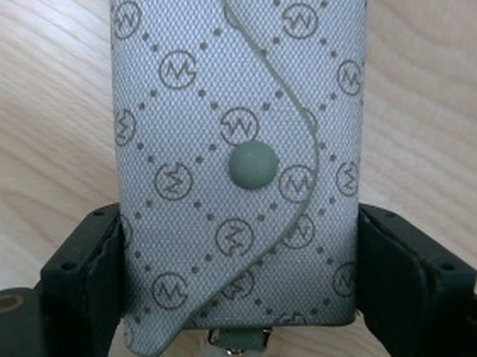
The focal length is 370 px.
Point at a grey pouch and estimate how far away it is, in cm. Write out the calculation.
Position in the image: (240, 72)
Edge pixels: (119, 178), (357, 178)
Apparent size = 357 - 119 = 238 px
True size ≈ 5.4 cm
Distance from the camera = focal length · true size / apparent size = 370 · 5.4 / 238 = 8.4 cm
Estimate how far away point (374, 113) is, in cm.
12.9
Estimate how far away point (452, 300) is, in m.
0.066
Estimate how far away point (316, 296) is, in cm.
8.6
